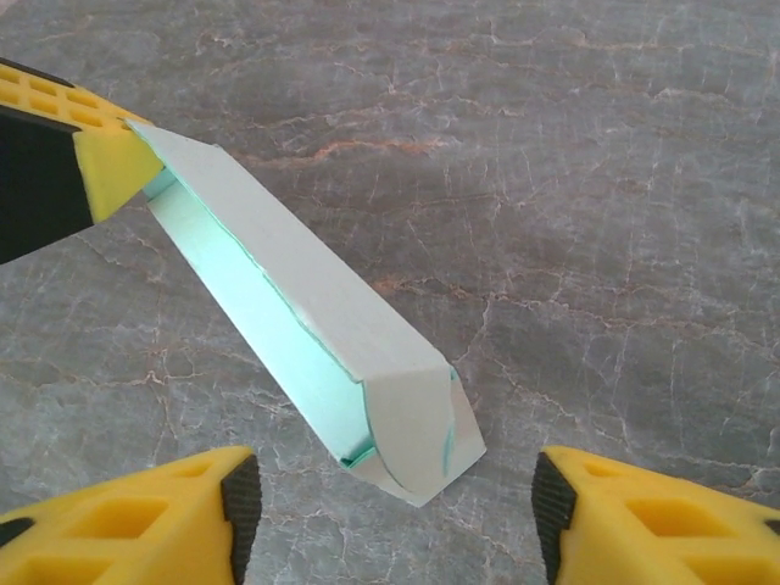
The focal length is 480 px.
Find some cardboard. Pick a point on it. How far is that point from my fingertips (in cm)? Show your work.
Where the fingertips would meet: at (396, 467), depth ≈ 9.3 cm
Cardboard: at (378, 393), depth ≈ 12.0 cm
Forward = object depth - fingertip depth = 12.0 - 9.3 = 2.7 cm
Right of the fingertips ≈ -0.5 cm
Down from the fingertips ≈ -0.9 cm
Straight-line distance = √(forward² + right² + down²) = √(2.7² + (-0.5)² + (-0.9)²) = 2.9 cm
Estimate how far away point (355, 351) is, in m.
0.123
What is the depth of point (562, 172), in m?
0.282
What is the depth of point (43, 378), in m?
0.306
